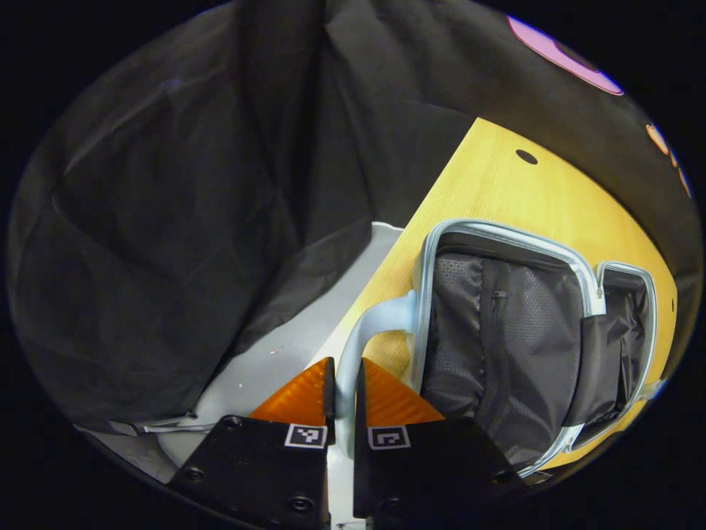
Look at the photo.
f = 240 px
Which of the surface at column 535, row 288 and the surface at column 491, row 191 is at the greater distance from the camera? The surface at column 491, row 191 is further.
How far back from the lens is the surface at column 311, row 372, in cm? Approximately 11 cm.
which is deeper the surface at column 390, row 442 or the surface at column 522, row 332 The surface at column 522, row 332 is farther.
